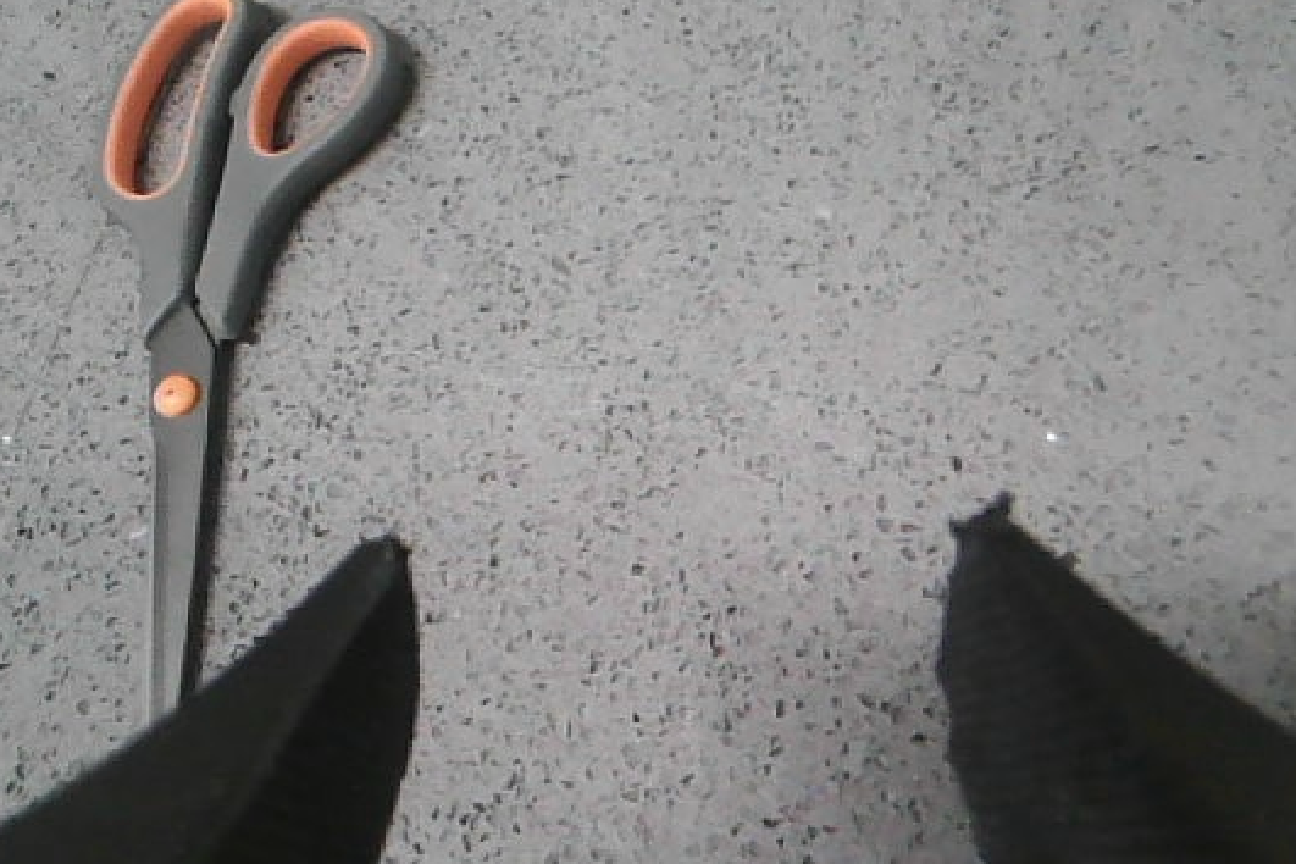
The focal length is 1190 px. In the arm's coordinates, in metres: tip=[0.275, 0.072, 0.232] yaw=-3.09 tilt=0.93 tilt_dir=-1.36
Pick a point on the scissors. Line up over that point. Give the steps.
Scissors: pixel (208, 230)
Where the gripper would land: (834, 800)
Error right in the picture ≈ -0.139 m
Error up in the picture ≈ 0.137 m
Picture right, in the arm's axes = (cos(yaw), sin(yaw)) = (cos(-3.09), sin(-3.09)) = (-0.999, -0.052)
Picture up, in the arm's axes = (-sin(yaw), cos(yaw)) = (0.052, -0.999)
Move = error right · picture right + error up · picture up = -0.139 · (-0.999, -0.052) + 0.137 · (0.052, -0.999) = (0.146, -0.130) m
Target = tip + move = (0.275, 0.072) + (0.146, -0.130) = (0.421, -0.058) m
Distance to move = √(0.146² + (-0.130)²) = 0.195 m
Lined up already (within 0.02 m)? 0.195 ≥ 0.02, so no
